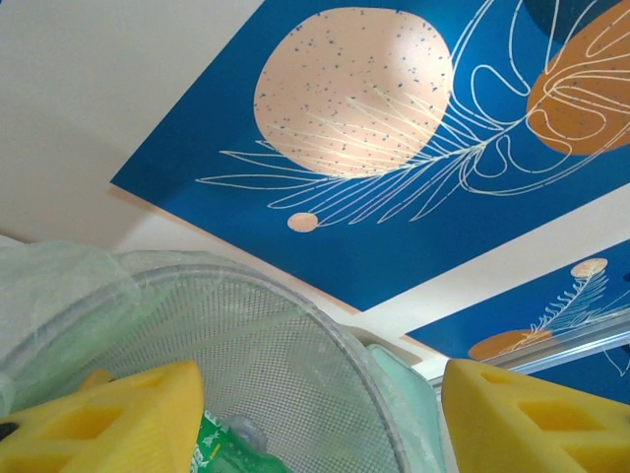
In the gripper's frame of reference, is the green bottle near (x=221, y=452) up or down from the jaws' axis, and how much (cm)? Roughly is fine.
down: 16 centimeters
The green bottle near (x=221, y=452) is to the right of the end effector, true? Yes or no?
no
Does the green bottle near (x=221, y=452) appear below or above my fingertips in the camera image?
below
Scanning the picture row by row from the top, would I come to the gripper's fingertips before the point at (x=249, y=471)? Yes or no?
yes
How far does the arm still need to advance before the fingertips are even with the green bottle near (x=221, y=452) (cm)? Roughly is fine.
about 9 centimeters
